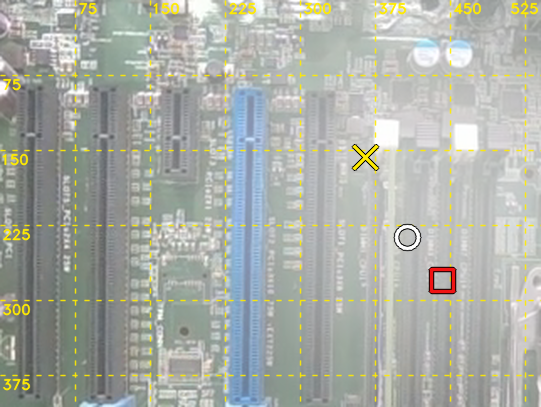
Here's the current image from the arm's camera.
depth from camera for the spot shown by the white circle 19.5 cm.
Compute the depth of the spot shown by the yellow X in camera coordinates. 20.0 cm.
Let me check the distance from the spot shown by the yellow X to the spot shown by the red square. 4.3 cm.
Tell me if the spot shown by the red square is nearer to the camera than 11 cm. No.
